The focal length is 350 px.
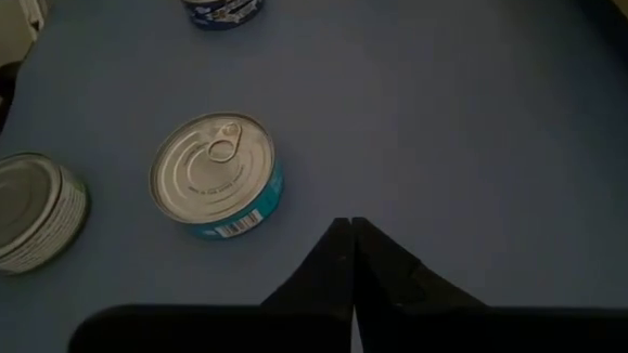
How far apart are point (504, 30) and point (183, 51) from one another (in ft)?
0.974

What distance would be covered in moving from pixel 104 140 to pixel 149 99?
0.053 m

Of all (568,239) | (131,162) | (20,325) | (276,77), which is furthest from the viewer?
(276,77)

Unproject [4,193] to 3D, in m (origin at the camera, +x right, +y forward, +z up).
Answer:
(-0.219, 0.246, -0.012)

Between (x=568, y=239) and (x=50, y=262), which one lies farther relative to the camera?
(x=50, y=262)

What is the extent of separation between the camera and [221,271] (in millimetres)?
231

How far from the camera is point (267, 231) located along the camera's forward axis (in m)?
0.240

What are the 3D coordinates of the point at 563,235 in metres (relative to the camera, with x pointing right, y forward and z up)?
(0.150, 0.212, -0.036)

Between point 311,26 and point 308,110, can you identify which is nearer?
point 308,110

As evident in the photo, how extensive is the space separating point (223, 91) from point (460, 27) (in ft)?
0.712

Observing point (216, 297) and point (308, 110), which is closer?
point (216, 297)

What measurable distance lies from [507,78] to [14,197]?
0.374 metres

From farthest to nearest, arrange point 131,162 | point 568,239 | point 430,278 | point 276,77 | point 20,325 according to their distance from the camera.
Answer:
point 276,77 > point 131,162 > point 20,325 > point 568,239 > point 430,278

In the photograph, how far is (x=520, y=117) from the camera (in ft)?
0.839

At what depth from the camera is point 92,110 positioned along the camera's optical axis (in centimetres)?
32.2

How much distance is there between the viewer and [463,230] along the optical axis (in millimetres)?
222

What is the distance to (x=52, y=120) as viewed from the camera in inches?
12.74

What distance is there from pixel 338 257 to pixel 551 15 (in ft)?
1.115

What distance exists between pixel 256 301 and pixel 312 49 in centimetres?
22.2

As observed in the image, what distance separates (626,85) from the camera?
0.842 feet

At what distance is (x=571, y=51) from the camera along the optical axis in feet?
0.915

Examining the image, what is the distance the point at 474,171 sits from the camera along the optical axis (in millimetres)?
240

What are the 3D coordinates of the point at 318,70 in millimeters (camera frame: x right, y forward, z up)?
(4, 307, 92)
